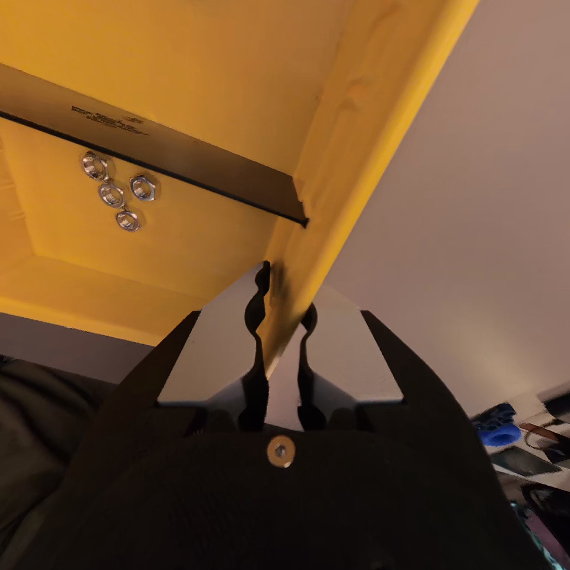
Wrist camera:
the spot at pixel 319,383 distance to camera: 6.9 cm
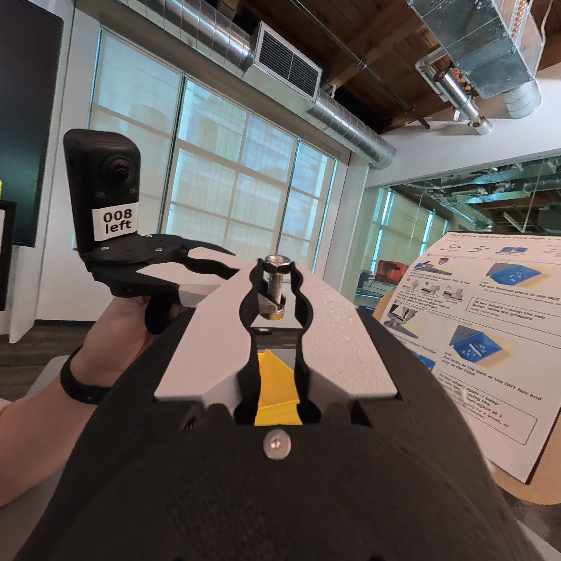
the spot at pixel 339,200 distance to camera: 381.4 cm
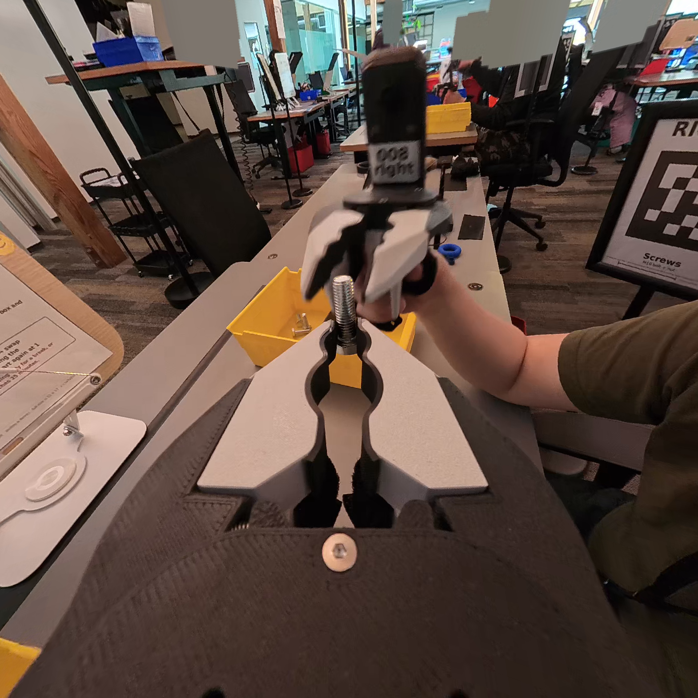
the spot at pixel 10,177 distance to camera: 321.2 cm
